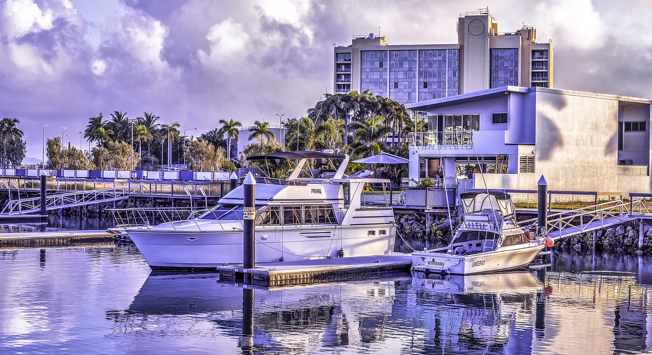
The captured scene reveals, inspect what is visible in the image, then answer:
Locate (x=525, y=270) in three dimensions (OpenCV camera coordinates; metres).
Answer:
(8.69, 4.04, 33.53)

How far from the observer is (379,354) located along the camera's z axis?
18990 mm

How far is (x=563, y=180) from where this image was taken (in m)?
49.8

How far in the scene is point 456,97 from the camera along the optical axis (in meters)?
52.2

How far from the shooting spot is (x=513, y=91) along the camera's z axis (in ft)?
160

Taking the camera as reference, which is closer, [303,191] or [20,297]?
[20,297]

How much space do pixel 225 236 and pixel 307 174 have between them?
9.60 metres

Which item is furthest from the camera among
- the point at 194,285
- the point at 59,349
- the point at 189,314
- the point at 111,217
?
the point at 111,217

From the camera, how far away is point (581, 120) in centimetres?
5041

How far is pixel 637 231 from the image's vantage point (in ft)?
137

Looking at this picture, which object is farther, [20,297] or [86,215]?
[86,215]

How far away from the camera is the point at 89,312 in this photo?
23450 mm

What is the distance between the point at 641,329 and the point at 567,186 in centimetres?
2880

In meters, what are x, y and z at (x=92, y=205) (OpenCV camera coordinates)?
(-22.57, 2.69, 74.91)

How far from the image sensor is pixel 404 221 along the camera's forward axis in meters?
48.8

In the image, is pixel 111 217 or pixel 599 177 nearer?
pixel 599 177

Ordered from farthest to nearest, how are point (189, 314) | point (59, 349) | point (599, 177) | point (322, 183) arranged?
point (599, 177), point (322, 183), point (189, 314), point (59, 349)

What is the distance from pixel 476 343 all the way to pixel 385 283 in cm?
979

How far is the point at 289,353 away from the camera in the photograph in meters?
18.9

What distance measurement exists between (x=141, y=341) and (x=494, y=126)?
3579 cm

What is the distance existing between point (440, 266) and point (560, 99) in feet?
76.6

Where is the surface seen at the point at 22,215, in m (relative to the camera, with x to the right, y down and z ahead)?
(-23.69, 2.94, 60.45)

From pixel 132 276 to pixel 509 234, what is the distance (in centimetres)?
1553
